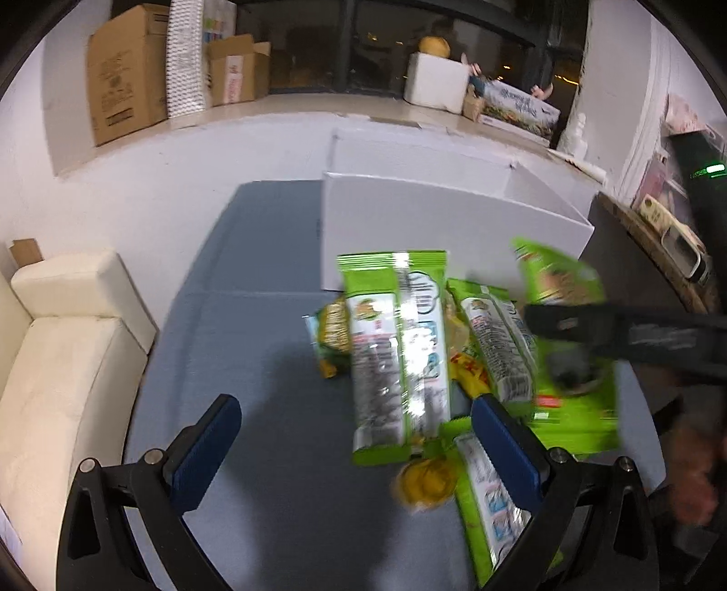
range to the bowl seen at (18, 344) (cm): no bowl visible
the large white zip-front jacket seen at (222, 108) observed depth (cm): not found
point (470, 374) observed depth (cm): 20.1
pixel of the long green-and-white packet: (400, 355)
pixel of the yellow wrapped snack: (427, 482)
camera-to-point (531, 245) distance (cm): 16.2
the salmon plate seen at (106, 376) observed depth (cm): not visible
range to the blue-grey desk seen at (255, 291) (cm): 26.6
